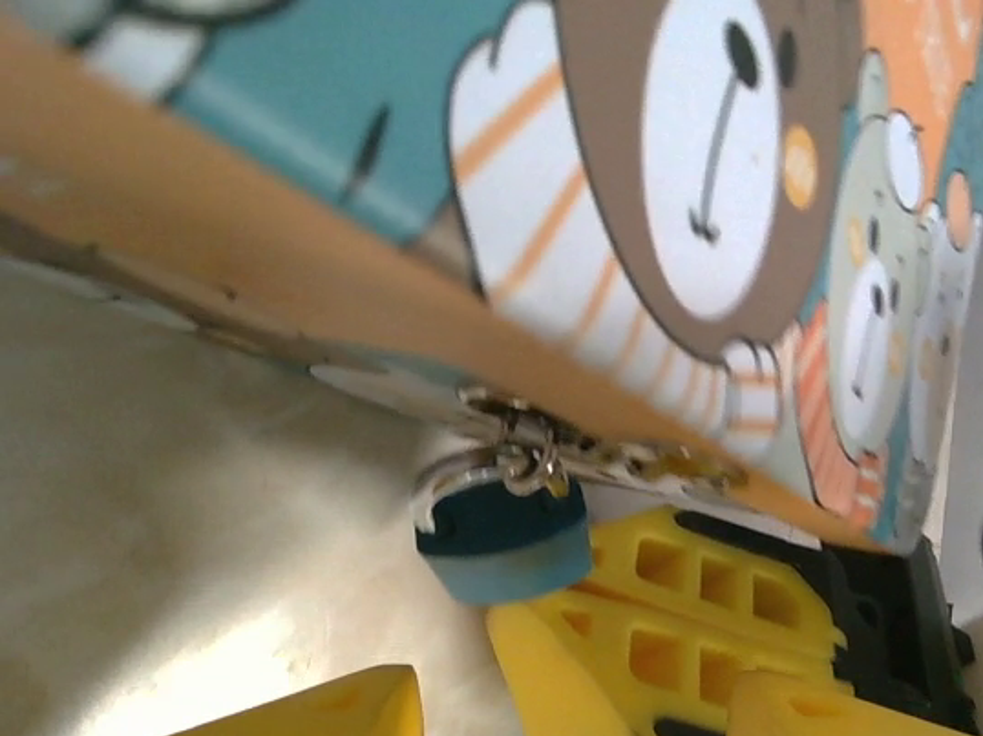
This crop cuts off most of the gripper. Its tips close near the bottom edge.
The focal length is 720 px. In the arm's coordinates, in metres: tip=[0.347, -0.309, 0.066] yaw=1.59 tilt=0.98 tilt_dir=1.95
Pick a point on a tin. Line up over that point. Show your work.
Tin: at (728, 183)
Going straight down, the gripper lands at: (343, 618)
Gap right in the image ≈ -0.012 m (as if seen from straight overhead; perspective puts the point's pixel right of the landing spot)
Gap up in the image ≈ 0.061 m
Image right, in the arm's axes = (cos(yaw), sin(yaw)) = (cos(1.59), sin(1.59)) = (-0.019, 1.000)
Image up, in the arm's axes = (-sin(yaw), cos(yaw)) = (-1.000, -0.019)
Move = gap right × image right + gap up × image up = -0.012 × (-0.019, 1.000) + 0.061 × (-1.000, -0.019) = (-0.061, -0.013) m
New position = tip + move = (0.347, -0.309) + (-0.061, -0.013) = (0.286, -0.322) m
Distance to move = √((-0.061)² + (-0.013)²) = 0.062 m
Lined up to begin with (within 0.02 m)? 0.062 ≥ 0.02, so no
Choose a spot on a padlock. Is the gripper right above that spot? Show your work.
Padlock: at (503, 539)
Going straight down, the gripper lands at: (343, 618)
Gap right in the image ≈ 0.004 m
Gap up in the image ≈ 0.019 m
Image right, in the arm's axes = (cos(yaw), sin(yaw)) = (cos(1.59), sin(1.59)) = (-0.019, 1.000)
Image up, in the arm's axes = (-sin(yaw), cos(yaw)) = (-1.000, -0.019)
Move = gap right × image right + gap up × image up = 0.004 × (-0.019, 1.000) + 0.019 × (-1.000, -0.019) = (-0.019, 0.004) m
New position = tip + move = (0.347, -0.309) + (-0.019, 0.004) = (0.328, -0.305) m
Distance to move = √((-0.019)² + 0.004²) = 0.019 m
Lined up (within 0.02 m)? 0.019 < 0.02, so yes
